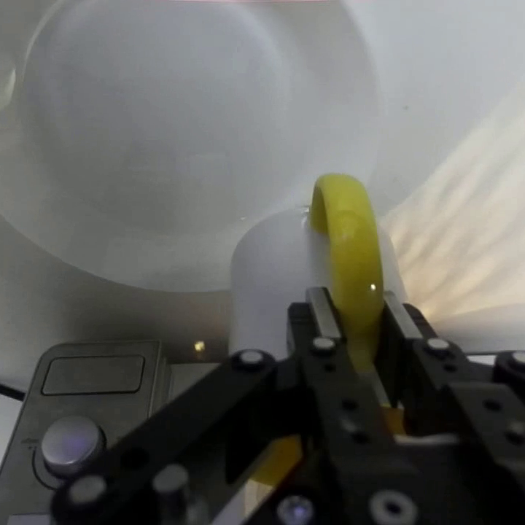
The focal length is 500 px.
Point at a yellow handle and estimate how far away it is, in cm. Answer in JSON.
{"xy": [343, 219], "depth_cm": 15.8}
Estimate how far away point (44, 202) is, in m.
0.255
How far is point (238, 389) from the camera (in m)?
0.109
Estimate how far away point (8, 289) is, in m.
0.314
